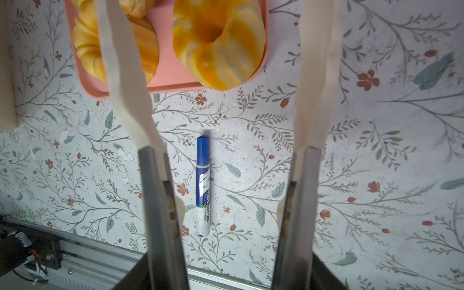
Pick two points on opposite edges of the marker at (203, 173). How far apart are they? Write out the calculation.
Physical size: about 12.8 cm
Edges: (203, 134), (203, 236)
Apparent size = 236 - 134 = 102 px
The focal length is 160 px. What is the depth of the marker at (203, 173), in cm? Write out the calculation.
Distance from the camera = focal length * physical size / apparent size = 160 * 12.8 / 102 = 20.1 cm
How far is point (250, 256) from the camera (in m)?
0.226
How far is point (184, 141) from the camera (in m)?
0.223
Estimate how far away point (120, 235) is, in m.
0.286
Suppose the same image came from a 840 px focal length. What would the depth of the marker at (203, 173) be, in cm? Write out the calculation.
Distance from the camera = focal length * physical size / apparent size = 840 * 12.8 / 102 = 105.4 cm
